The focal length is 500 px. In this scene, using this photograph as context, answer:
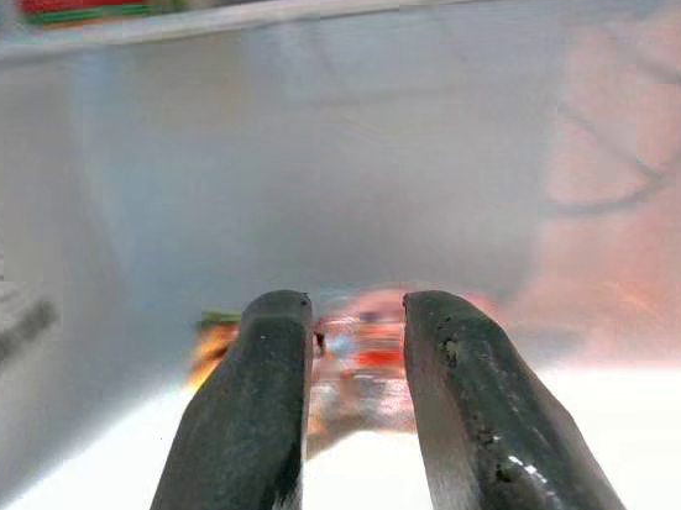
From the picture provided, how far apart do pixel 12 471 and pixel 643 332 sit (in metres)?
0.325

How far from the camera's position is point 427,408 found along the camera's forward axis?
0.075 meters

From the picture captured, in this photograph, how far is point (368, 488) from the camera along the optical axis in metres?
0.208

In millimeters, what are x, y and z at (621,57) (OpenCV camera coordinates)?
(136, -96, 247)

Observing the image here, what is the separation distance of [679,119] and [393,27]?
146mm

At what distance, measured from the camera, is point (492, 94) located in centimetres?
27.6

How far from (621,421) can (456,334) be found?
0.664 feet

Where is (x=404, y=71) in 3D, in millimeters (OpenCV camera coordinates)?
(35, -100, 272)

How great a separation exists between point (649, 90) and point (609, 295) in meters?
0.116

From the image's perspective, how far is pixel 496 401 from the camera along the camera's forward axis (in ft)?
0.201

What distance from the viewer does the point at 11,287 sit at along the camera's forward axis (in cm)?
24.3

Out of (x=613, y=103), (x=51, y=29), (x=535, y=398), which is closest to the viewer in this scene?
(x=535, y=398)

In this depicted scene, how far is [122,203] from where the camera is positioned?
31.2 centimetres

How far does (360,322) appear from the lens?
0.226 meters

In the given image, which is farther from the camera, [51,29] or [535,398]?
[51,29]

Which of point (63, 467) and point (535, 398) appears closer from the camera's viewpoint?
point (535, 398)

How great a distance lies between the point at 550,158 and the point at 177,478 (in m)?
0.284

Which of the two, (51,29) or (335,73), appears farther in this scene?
(335,73)

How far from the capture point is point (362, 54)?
268 mm

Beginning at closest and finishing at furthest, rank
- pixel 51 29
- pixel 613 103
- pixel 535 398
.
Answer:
pixel 535 398 → pixel 51 29 → pixel 613 103

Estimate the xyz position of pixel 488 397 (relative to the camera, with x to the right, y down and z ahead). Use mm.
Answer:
(18, 17, 62)

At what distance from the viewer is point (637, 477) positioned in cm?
20.5
